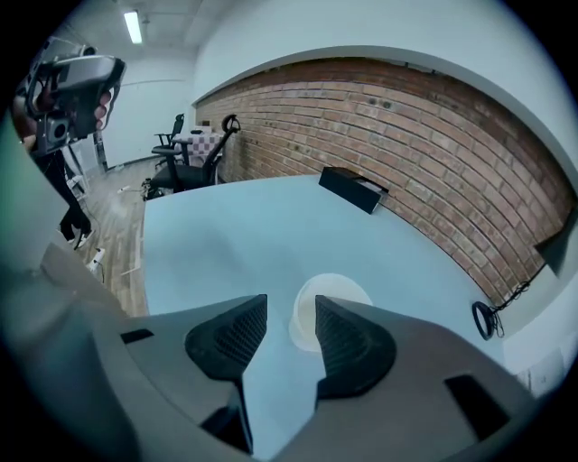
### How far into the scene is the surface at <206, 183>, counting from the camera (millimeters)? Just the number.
1149

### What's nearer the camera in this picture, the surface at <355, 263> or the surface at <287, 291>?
surface at <287, 291>

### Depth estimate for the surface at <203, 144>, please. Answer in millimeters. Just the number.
1376

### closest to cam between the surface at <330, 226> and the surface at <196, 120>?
surface at <330, 226>

